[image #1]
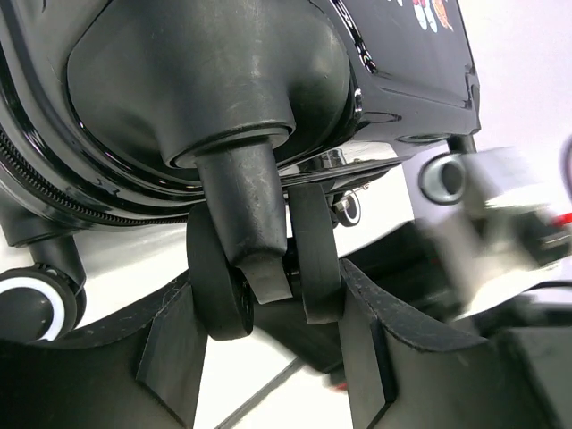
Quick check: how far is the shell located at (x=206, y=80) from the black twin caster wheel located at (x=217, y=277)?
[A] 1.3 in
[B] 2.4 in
B
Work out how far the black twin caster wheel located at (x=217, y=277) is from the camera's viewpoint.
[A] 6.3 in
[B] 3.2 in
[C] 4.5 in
C
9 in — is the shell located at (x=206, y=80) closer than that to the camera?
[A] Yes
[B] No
A
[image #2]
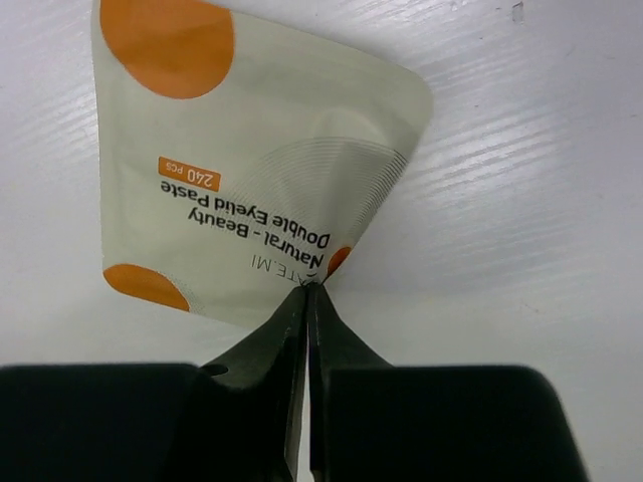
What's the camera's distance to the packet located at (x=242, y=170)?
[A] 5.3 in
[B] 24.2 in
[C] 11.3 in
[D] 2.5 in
A
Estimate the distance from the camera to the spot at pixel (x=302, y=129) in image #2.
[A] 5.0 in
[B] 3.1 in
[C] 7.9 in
A
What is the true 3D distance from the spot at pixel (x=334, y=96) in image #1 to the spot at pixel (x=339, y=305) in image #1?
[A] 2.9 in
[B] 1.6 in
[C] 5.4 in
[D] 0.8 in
A
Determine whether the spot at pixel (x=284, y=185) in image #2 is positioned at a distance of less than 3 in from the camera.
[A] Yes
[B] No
B
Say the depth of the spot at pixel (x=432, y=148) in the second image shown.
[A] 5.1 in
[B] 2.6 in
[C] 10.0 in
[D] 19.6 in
A
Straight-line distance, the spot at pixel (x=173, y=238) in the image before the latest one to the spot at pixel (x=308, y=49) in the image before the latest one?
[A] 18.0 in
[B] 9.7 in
B
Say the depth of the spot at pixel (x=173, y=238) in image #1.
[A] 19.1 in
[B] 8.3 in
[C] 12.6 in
C
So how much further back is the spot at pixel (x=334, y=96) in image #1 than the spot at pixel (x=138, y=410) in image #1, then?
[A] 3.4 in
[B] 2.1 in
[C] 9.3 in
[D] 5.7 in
B
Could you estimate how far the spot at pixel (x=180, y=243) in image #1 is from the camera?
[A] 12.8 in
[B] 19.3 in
A
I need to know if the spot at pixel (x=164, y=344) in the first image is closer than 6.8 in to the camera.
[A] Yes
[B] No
A
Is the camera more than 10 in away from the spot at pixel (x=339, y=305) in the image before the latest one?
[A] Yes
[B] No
B
